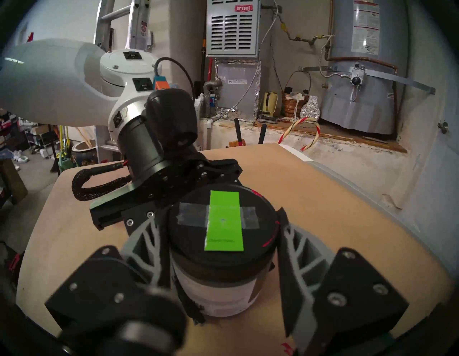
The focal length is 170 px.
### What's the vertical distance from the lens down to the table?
Roughly 16.0 centimetres.

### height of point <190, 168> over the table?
Roughly 8.3 centimetres.

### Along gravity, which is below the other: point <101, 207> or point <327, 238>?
Point <327, 238>.

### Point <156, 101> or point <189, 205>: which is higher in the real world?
Point <156, 101>.

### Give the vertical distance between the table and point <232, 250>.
Roughly 7.9 centimetres.

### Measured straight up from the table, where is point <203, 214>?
Roughly 8.2 centimetres.

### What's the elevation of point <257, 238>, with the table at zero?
Roughly 8.0 centimetres.

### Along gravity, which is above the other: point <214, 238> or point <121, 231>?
Point <214, 238>.

